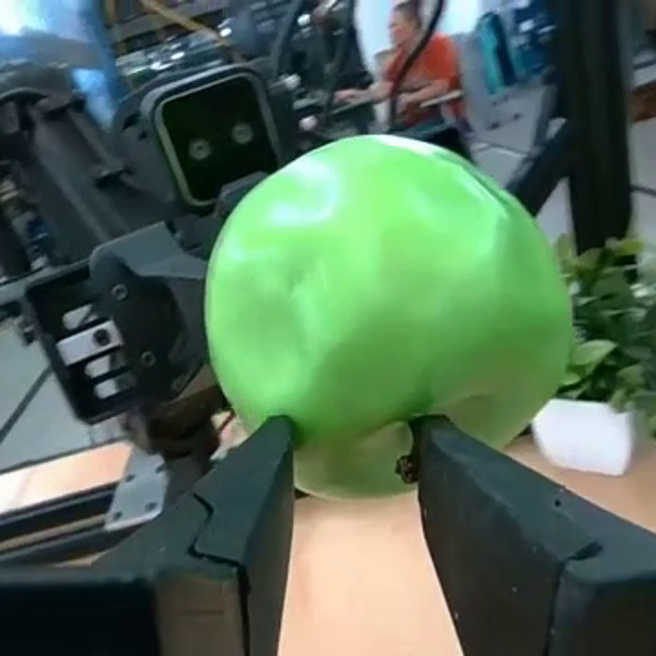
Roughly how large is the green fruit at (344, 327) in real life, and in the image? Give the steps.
Real size: about 6.6 cm
Edge pixels: (220, 383), (544, 237)
Apparent size = sqrt((544 - 220)^2 + (383 - 237)^2) = 355 px
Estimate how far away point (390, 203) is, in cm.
10.1
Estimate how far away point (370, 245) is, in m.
0.098
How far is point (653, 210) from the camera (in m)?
2.786
